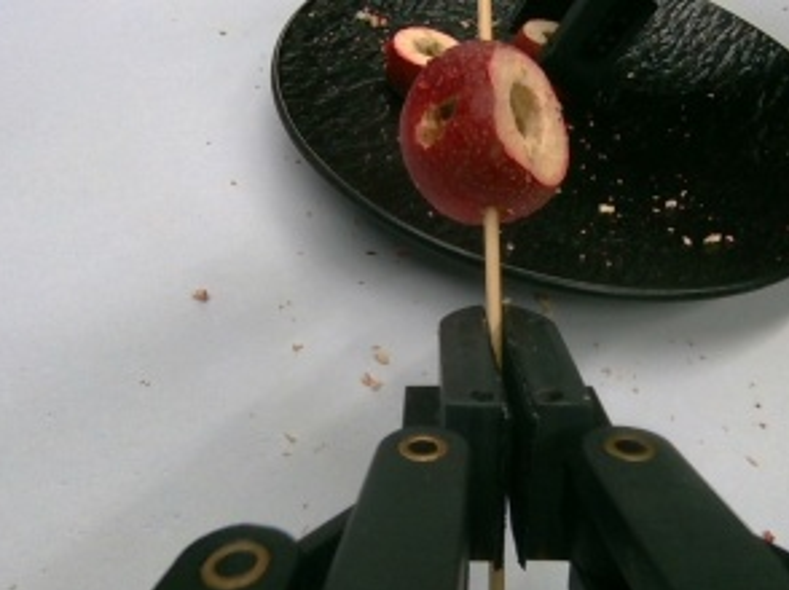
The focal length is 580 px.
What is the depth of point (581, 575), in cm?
7.4
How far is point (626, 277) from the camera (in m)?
0.153
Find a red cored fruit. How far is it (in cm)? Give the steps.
Pixel: (484, 148)
Edges: (448, 49), (516, 219)
Size in pixels = sqrt((516 - 448)**2 + (219 - 49)**2) = 183 px
True size ~ 2.7 cm
Distance from the camera = focal length * true size / size in pixels = 580 * 2.7 / 183 = 8.6 cm
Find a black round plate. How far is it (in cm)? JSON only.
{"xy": [707, 202], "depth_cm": 19.1}
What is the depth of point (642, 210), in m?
0.186
